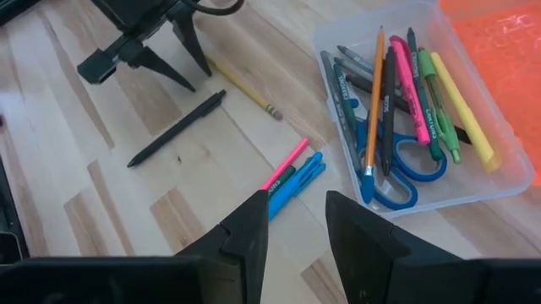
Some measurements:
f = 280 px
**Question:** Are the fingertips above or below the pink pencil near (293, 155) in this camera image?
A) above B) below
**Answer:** B

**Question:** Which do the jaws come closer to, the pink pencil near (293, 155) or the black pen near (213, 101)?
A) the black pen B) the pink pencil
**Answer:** B

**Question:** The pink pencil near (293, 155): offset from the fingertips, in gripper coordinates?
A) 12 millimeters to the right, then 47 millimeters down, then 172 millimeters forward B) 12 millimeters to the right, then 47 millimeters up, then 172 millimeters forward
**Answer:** A

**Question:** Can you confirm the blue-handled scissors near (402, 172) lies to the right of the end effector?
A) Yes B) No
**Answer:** A

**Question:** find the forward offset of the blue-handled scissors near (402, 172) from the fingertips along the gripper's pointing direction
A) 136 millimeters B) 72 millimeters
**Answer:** A

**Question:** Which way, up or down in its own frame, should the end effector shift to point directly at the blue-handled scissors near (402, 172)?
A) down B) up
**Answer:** A

